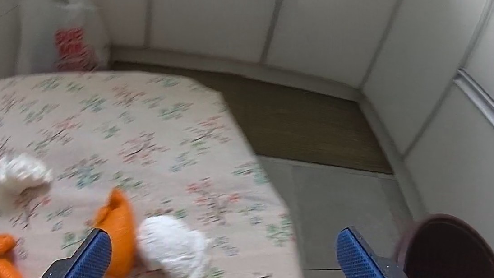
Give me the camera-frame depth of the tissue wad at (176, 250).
212 millimeters
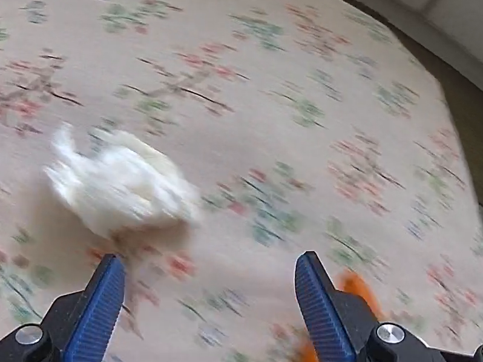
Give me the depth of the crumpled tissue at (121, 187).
144 millimeters
